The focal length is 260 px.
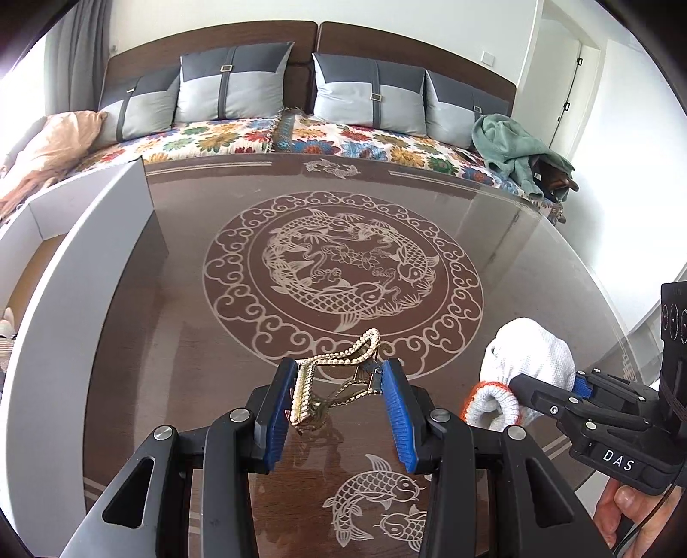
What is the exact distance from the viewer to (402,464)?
0.597 feet

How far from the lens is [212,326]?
24.0 centimetres

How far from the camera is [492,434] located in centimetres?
6.8

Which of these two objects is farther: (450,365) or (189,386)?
(450,365)

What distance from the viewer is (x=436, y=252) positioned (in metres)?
0.365

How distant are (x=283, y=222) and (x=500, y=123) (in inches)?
50.03

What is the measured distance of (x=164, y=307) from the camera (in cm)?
24.4

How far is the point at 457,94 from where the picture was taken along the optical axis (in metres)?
1.008

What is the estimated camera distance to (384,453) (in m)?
0.188

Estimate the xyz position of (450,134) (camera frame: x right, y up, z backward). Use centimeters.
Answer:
(60.7, 87.1, -111.2)

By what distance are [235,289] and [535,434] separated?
372 millimetres

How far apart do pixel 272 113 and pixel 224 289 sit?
45.06 inches

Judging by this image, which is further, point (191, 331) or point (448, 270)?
point (448, 270)

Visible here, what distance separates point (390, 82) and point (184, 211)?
120.0 centimetres

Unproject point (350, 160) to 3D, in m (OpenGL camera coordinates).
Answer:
(0.032, 0.317, -0.550)

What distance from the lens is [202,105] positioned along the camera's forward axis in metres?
0.889

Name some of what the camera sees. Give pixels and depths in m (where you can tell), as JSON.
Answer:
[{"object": "grey-white box container", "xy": [69, 266]}, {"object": "sofa bed", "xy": [352, 137], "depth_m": 0.891}, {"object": "peach cloth", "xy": [47, 150]}, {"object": "brown glass table", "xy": [472, 223]}, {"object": "green towel", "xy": [515, 142], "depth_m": 0.906}]

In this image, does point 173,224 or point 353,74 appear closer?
point 173,224
